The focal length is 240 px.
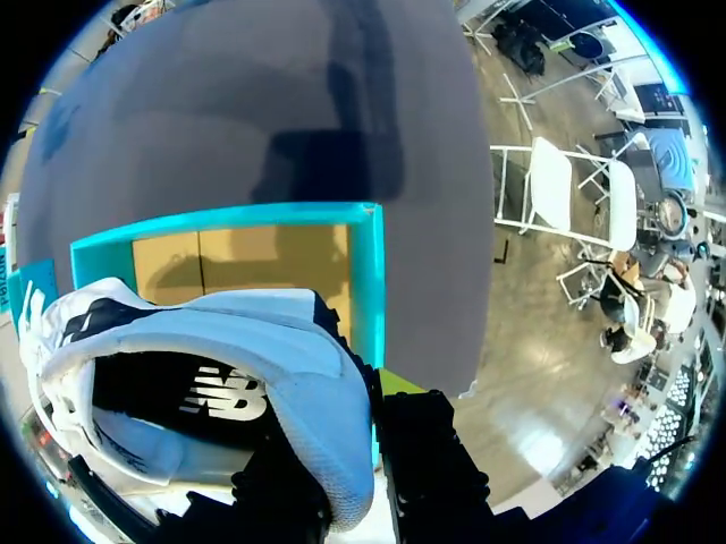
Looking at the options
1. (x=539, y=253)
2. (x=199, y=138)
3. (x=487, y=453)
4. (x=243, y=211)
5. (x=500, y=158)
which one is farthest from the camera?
(x=487, y=453)

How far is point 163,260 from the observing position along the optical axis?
266 mm

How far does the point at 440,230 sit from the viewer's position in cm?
33.5

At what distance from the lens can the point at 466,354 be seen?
0.390m

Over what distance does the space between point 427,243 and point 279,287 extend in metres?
0.215

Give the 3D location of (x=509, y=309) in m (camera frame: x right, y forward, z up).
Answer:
(0.976, 1.352, -0.213)

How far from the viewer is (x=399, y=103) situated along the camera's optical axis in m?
0.288

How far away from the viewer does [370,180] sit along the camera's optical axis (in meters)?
0.305

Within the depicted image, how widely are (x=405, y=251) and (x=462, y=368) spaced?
251 mm

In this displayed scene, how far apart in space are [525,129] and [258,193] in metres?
1.790

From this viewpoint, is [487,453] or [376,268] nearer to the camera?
[376,268]

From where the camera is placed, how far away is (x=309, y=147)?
0.928 feet

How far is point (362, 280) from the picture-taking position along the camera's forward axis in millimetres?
235

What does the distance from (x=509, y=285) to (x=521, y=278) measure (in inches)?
4.63

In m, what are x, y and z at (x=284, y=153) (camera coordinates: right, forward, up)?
(-0.103, 0.278, 0.166)

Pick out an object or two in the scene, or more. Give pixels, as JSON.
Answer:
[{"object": "white shoe", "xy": [217, 364]}]

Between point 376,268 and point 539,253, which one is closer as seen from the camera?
point 376,268

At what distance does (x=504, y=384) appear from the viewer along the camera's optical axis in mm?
1502
